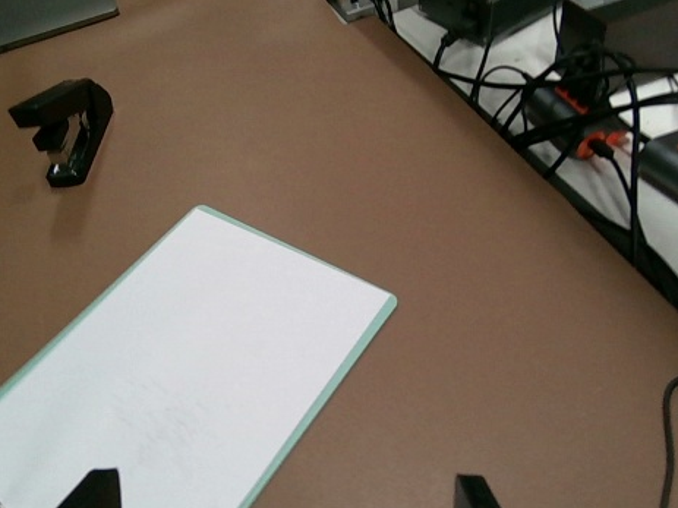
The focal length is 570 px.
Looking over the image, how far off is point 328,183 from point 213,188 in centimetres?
11.4

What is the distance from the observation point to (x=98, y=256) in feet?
1.678

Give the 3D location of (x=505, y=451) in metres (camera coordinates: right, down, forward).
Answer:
(0.107, 0.127, 0.358)

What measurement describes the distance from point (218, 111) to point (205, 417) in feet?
1.209

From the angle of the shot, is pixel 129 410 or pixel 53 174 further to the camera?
pixel 53 174

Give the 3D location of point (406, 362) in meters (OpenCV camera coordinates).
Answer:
(0.049, 0.079, 0.408)

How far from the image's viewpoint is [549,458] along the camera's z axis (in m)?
0.352

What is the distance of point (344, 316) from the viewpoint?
1.435 feet

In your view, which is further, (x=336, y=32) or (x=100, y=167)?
(x=336, y=32)

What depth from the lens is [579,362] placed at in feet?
1.290

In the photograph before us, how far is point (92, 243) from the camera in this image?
0.522 m

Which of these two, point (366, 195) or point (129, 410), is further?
point (366, 195)

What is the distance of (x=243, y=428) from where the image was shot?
385 millimetres

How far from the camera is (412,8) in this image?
754mm

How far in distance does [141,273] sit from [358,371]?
0.706ft

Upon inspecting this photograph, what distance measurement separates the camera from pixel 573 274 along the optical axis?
1.450 ft

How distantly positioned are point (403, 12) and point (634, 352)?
53.3 cm
